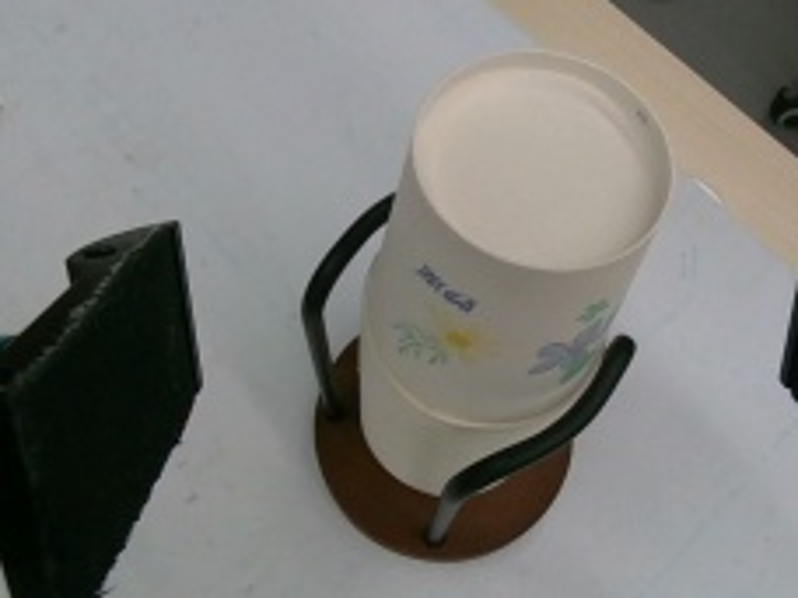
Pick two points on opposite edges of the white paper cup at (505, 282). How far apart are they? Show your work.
Actual size ≈ 9.4 cm
Edges: (465, 418), (572, 60)
Size in the image = √((572 - 465)² + (418 - 60)²) = 374 px
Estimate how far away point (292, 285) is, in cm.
34.7
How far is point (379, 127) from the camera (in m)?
0.385
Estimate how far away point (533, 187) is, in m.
0.154
